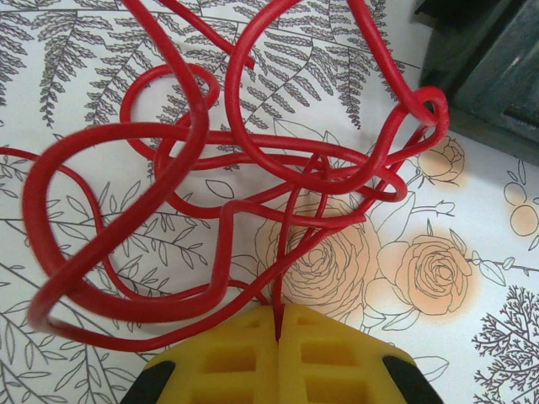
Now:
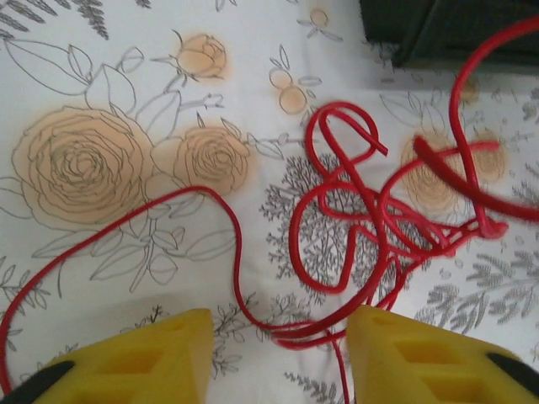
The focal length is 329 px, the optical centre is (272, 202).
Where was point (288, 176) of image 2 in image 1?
[507, 307]
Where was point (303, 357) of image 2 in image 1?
out of view
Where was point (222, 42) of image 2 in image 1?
[463, 146]
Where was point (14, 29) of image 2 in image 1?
[284, 111]
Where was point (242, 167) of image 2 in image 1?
[461, 287]
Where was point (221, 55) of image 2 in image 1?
[460, 159]
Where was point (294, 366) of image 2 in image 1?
out of view
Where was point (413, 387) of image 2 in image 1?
on the gripper
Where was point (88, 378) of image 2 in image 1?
on the gripper
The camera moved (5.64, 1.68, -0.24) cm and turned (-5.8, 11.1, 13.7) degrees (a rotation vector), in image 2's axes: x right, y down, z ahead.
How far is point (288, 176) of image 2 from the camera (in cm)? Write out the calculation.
In image 1: (507, 307)
Lens distortion: small
Corrected for the turn = (507, 307) rotated by (5.8, -11.1, -13.7) degrees = (430, 218)
Shift in x = 430 - 288 = 142 px
Pixels from centre = 430 - 272 = 158 px
Depth = (focal length * move right - pixels from centre * move ahead) / shift = (329 * 5.64 - 158 * (-0.24)) / 142 = (1855.56 - (-37.92)) / 142 = 1893.48 / 142 = 13.3 cm
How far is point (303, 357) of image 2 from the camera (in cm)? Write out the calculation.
In image 1: out of view, so can't triangulate
Estimated depth ~ 12.5 cm
